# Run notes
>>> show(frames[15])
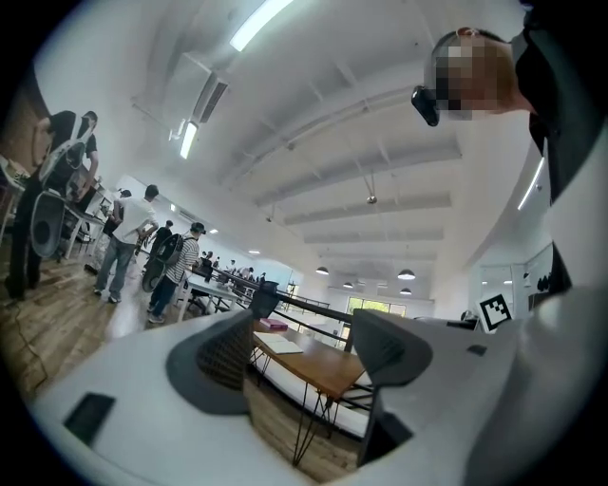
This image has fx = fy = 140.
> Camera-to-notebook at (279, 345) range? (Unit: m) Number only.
0.74
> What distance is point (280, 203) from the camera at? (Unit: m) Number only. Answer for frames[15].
4.64
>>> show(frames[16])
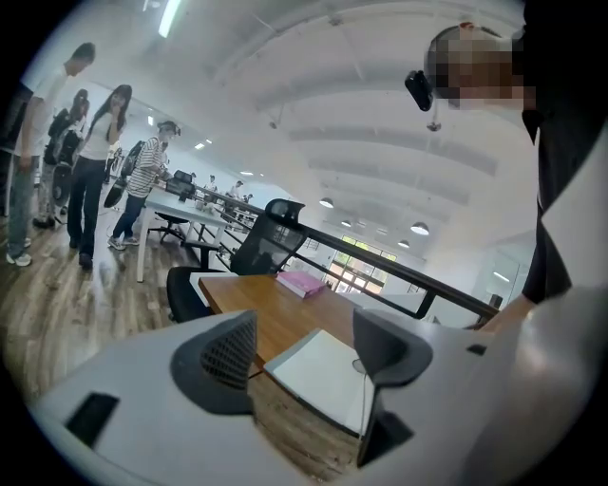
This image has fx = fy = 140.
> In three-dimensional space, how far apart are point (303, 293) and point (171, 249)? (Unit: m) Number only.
2.22
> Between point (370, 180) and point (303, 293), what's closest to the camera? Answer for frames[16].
point (303, 293)
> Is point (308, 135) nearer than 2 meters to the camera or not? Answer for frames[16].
No.
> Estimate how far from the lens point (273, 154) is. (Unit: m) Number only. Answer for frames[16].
3.99
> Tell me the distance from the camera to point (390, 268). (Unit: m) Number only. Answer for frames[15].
5.52
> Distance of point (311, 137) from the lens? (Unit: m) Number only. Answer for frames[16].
3.60
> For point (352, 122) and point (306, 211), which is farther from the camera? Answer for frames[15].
point (306, 211)
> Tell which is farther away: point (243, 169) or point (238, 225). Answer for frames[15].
point (238, 225)
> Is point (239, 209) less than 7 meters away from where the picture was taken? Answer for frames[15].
Yes.
